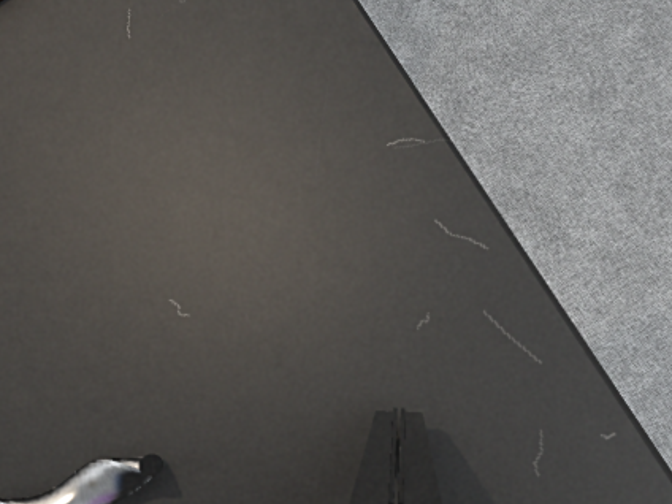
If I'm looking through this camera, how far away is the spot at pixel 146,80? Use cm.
Somewhere near 21.0 cm.
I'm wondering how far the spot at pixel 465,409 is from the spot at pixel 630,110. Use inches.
roughly 45.2 in
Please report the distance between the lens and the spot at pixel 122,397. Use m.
The depth is 0.174 m.
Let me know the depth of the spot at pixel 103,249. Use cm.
It's about 19.2 cm away.
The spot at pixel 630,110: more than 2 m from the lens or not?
No
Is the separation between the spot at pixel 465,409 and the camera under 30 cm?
Yes
